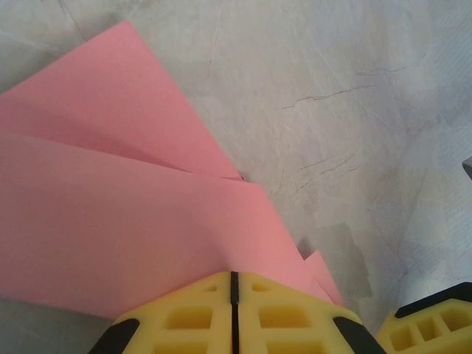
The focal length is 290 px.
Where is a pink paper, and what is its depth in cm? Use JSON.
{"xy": [107, 99], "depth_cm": 7.3}
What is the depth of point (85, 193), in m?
0.070
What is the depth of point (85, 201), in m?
0.070
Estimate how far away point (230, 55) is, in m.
0.097
